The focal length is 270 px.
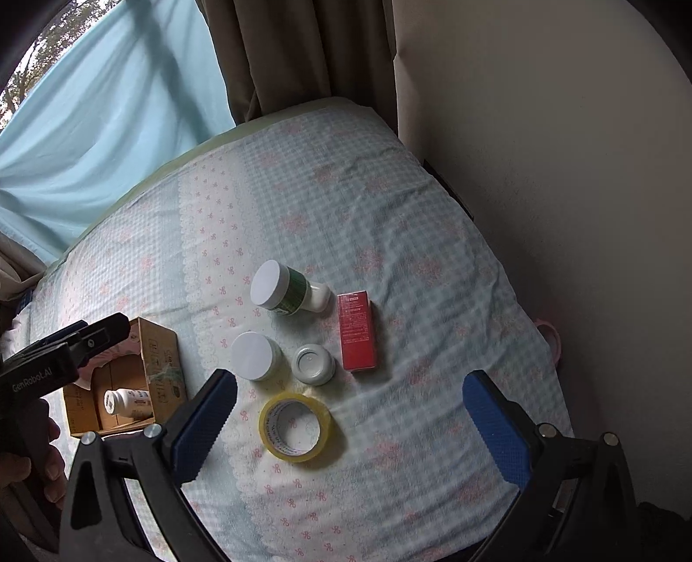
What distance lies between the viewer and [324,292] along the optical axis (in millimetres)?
388

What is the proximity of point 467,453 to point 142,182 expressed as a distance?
1017mm

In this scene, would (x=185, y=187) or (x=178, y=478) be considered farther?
(x=185, y=187)

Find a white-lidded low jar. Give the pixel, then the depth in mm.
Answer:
(256, 356), 342 mm

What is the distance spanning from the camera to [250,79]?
539mm

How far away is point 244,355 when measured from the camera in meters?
0.344

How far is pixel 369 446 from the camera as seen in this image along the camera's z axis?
0.303 m

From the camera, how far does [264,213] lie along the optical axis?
0.479 m

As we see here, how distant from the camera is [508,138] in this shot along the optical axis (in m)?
0.386

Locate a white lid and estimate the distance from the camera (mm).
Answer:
(282, 290), 349 mm

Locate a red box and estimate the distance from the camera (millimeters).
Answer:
(357, 331), 339 millimeters

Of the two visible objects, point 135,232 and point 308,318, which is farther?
point 135,232

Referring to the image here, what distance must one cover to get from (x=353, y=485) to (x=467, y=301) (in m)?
0.311

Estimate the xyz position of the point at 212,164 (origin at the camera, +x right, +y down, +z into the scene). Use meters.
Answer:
(-0.332, -0.295, 0.562)

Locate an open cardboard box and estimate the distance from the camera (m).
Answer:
(129, 378), 0.372 m

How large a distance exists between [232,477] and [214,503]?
68mm

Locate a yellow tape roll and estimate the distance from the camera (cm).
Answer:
[296, 426], 33.2 cm

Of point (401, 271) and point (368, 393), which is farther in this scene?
point (401, 271)

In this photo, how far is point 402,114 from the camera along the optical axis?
0.715 m

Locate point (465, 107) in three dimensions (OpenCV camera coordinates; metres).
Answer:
(0.261, -0.387, 0.455)

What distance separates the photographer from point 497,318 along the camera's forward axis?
357 mm

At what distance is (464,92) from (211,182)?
60.2cm

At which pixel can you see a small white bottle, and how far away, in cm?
[313,363], 32.7 cm
